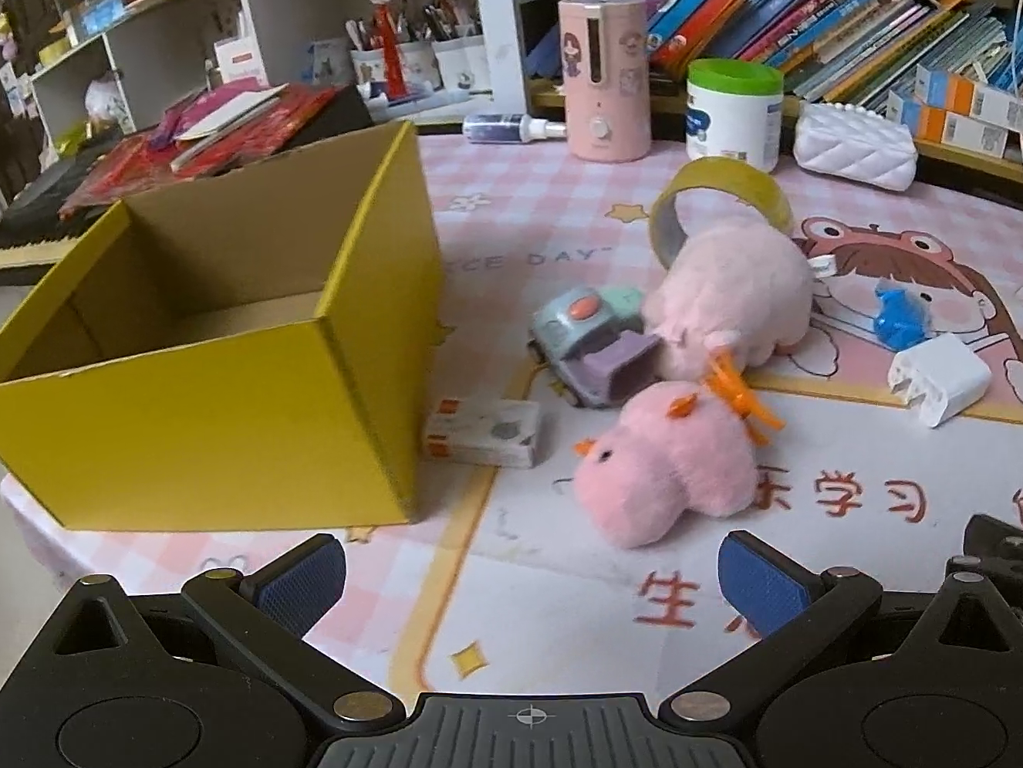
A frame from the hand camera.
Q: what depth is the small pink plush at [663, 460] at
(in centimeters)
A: 22.0 centimeters.
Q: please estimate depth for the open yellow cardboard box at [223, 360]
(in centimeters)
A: 18.1 centimeters.
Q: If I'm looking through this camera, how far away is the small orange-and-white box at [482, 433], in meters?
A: 0.274 meters.
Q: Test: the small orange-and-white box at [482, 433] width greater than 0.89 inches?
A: Yes.
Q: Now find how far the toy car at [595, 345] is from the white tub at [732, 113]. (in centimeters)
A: 31.5 centimeters.
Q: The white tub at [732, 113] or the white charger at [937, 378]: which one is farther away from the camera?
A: The white tub.
